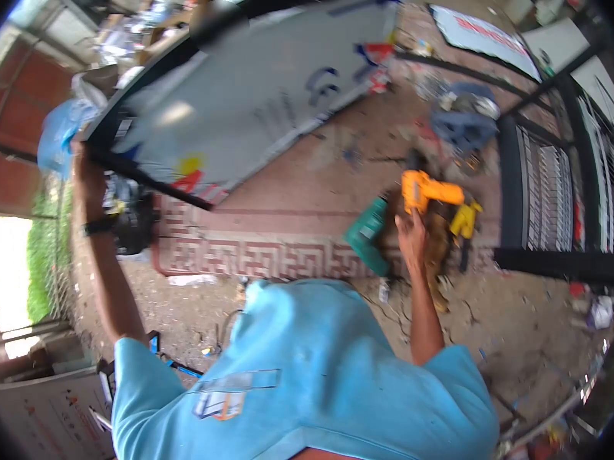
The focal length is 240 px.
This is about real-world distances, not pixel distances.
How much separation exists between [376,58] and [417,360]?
0.72 metres

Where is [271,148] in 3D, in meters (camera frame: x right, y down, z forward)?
(-0.094, -0.221, 0.603)

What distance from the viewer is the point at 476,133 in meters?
0.53

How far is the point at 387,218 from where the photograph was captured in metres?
0.59

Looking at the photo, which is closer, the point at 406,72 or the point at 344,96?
the point at 344,96

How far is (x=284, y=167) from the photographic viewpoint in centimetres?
64.9

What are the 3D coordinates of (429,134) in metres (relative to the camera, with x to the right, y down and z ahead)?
(0.381, -0.295, 0.617)

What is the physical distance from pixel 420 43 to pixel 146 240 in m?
1.20

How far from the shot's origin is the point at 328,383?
0.18 metres

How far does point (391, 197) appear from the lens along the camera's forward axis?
588 millimetres

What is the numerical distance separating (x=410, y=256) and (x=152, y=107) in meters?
0.56

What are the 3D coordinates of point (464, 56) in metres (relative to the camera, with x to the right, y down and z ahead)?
(0.654, -0.710, 0.602)

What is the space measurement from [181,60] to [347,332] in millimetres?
451

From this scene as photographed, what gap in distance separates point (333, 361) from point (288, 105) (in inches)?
20.07

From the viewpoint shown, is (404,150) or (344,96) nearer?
(344,96)

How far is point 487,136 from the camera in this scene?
0.53 meters

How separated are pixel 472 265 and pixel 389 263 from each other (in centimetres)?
29.1

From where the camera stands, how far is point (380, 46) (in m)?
0.45

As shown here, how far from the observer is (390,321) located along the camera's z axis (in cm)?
132.3

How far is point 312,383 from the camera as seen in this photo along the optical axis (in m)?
0.18
